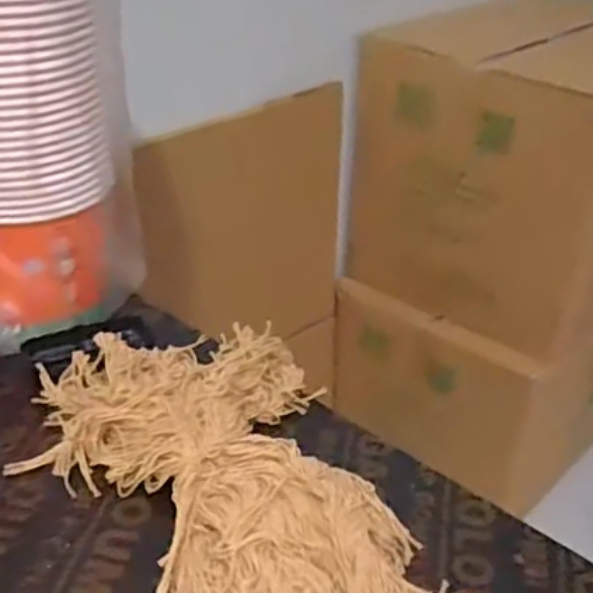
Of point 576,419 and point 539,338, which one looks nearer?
point 539,338

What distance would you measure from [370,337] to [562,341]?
0.359 metres

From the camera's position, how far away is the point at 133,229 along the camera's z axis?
758 millimetres

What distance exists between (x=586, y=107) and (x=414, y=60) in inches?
12.06

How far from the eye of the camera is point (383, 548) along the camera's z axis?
1.666 ft

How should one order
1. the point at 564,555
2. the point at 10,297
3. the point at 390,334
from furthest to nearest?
the point at 390,334, the point at 10,297, the point at 564,555

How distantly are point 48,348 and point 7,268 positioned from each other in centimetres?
9.7

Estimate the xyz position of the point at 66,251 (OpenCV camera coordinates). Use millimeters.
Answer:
(-196, -36, 692)

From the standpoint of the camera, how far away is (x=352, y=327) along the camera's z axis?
1.554 meters

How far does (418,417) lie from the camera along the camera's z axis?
1536 mm

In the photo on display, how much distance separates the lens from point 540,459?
150.9cm

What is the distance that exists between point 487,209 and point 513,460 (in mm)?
507

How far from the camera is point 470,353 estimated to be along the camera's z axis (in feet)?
4.774

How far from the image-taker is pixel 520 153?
1.219 meters

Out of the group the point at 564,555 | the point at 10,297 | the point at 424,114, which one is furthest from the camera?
the point at 424,114

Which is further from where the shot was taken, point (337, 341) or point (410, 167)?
point (337, 341)

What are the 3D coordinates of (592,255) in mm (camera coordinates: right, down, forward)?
(476, -63, 1274)

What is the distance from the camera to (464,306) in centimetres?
142.1

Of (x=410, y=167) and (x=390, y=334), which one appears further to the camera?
(x=390, y=334)

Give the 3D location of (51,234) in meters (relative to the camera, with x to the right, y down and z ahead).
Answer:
(-0.203, -0.049, 0.673)

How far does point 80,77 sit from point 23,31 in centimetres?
6.1

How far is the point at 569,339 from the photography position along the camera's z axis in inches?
54.97

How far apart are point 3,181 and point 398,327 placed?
97.3 centimetres
